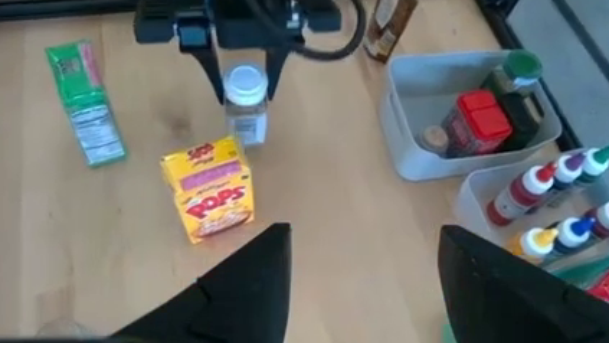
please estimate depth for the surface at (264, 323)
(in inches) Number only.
3.1
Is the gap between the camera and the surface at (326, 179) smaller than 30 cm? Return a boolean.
false
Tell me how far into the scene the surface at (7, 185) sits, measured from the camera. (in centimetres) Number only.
51.7
